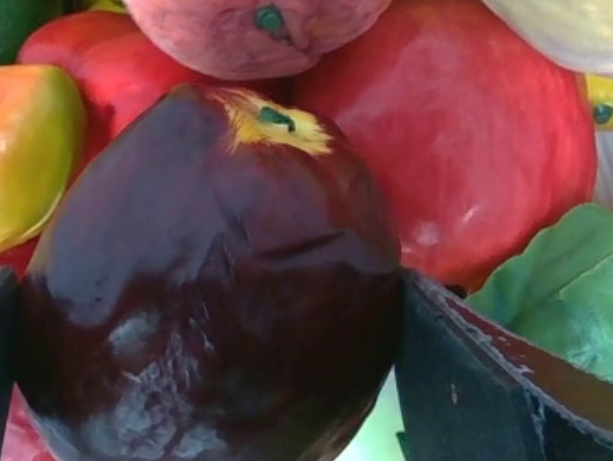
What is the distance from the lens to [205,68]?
16.3 centimetres

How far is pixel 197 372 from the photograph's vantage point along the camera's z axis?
4.29 inches

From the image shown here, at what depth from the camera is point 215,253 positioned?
0.357 feet

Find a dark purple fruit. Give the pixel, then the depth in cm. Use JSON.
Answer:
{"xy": [214, 293], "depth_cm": 10.8}

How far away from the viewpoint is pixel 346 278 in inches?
4.69

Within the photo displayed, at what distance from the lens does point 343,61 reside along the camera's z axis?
0.564ft

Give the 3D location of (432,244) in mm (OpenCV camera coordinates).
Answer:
(28, 3, 169)

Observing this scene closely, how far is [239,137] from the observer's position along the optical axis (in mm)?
116

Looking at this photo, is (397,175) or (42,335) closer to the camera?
(42,335)

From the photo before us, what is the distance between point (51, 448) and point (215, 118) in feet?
0.186

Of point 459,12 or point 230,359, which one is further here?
point 459,12

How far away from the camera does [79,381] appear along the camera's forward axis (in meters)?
0.102

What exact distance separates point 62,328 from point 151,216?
0.021 meters

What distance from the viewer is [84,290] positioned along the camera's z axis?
0.112 meters

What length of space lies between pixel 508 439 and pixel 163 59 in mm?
131

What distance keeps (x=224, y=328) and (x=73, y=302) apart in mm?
25

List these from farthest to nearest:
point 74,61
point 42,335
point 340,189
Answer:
point 74,61, point 340,189, point 42,335

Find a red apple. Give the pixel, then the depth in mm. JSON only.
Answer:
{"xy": [466, 125], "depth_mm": 164}

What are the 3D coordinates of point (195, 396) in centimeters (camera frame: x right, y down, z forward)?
(-1.7, 2.5, 11.0)
